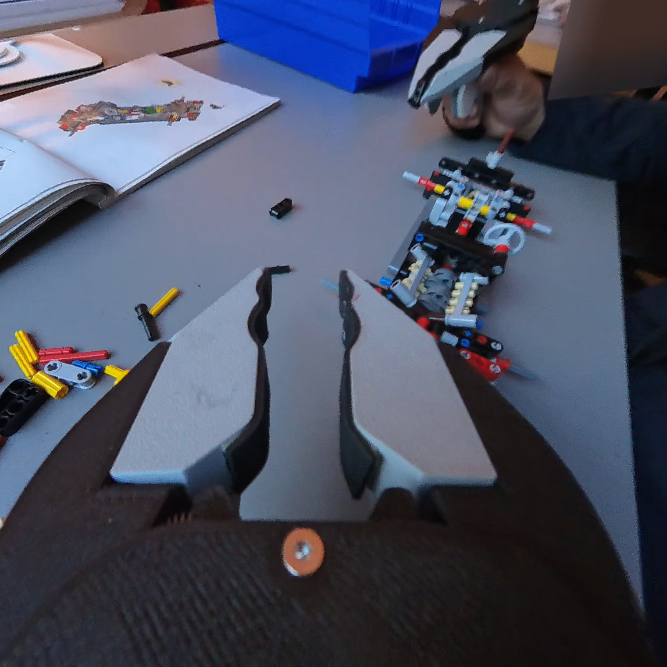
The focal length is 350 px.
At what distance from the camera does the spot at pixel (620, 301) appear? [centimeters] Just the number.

29.3

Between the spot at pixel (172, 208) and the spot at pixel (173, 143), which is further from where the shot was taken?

spot at pixel (173, 143)

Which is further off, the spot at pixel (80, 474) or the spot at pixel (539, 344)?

spot at pixel (539, 344)

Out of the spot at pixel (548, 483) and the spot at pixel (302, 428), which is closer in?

spot at pixel (548, 483)

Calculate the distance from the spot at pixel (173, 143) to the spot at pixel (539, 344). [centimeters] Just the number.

34.8

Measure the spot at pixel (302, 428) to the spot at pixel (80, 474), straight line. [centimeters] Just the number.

12.7

